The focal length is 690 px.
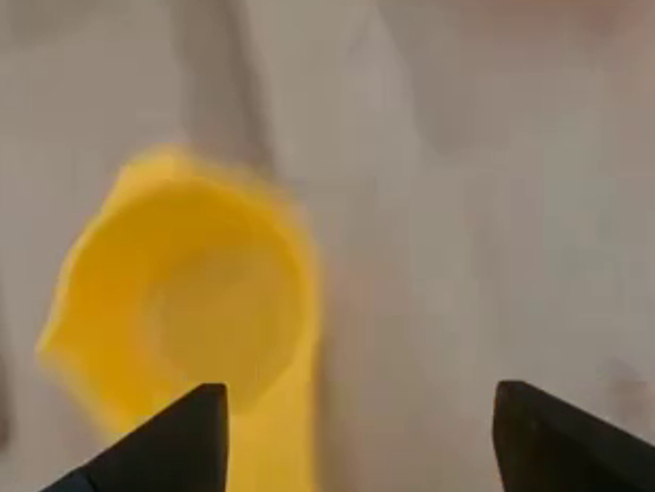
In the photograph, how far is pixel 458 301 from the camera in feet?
0.594

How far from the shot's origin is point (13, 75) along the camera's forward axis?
22.4 centimetres

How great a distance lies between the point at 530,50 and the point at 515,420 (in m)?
0.133

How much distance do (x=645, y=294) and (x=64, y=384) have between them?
0.157 meters

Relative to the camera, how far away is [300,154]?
200 mm

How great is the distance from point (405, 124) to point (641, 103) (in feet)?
0.205

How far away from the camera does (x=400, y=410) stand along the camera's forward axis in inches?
6.88

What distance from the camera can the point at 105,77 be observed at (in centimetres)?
21.8

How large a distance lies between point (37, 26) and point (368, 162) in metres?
0.123

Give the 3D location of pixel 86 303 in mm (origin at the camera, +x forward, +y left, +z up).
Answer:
(169, 61, -15)

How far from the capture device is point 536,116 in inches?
7.61

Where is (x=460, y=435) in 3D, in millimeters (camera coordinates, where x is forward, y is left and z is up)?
(171, -33, -47)

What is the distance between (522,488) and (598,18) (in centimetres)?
15.1

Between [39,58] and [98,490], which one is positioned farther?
[39,58]

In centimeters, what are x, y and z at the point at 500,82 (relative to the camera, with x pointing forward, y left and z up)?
(19.8, -4.8, 4.5)

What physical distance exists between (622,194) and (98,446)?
155 mm

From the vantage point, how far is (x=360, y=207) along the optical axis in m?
0.193

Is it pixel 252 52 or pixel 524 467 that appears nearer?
pixel 524 467

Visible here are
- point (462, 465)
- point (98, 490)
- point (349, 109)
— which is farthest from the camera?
point (349, 109)

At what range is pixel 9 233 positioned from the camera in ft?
0.678

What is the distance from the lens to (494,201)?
7.39 inches

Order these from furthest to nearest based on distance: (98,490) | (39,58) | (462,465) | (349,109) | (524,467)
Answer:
(39,58), (349,109), (462,465), (524,467), (98,490)
